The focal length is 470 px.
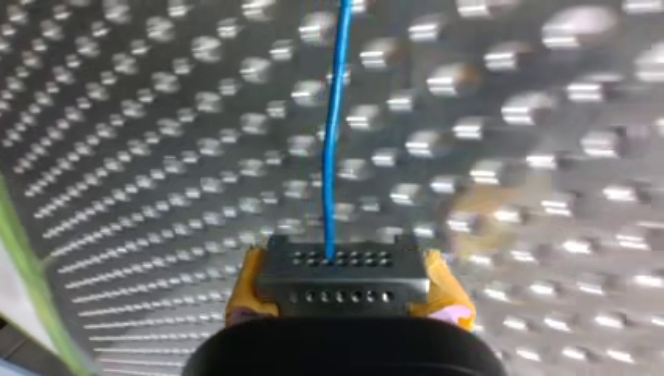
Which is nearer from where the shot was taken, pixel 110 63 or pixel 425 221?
pixel 425 221

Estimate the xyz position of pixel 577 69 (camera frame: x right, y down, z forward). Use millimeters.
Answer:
(53, -29, 103)

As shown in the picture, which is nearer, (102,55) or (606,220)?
(606,220)

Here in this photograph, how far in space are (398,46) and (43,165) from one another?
0.760ft

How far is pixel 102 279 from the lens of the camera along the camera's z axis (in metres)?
0.324

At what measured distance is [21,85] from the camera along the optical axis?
0.226 m

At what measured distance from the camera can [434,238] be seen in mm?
152

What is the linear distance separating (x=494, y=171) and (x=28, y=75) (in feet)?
0.691

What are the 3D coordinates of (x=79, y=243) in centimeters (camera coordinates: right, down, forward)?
(-16.5, 2.7, 30.7)

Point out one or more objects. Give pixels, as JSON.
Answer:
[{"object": "blue cable", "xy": [334, 118]}]

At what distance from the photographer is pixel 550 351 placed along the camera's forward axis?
0.511ft

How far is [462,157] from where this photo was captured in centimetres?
13.0

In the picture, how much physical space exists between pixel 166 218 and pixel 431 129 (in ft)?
0.496

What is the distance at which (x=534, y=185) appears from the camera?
0.124 meters

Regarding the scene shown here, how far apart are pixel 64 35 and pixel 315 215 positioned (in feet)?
0.401

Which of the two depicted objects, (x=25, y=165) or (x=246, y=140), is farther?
(x=25, y=165)

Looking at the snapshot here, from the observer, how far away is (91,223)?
278mm

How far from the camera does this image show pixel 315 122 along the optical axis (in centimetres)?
14.8
